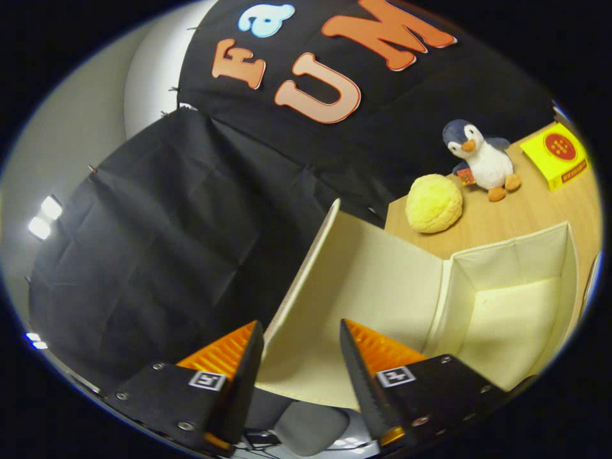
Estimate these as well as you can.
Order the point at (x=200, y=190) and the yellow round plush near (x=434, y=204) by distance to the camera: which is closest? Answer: The yellow round plush near (x=434, y=204)
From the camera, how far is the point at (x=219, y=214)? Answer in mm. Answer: Approximately 864 mm
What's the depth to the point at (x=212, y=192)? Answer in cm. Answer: Approximately 87.4 cm
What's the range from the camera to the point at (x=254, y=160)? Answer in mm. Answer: Approximately 959 mm
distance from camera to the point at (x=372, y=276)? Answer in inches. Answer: Approximately 8.3 in
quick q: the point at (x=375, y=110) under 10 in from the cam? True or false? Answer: False
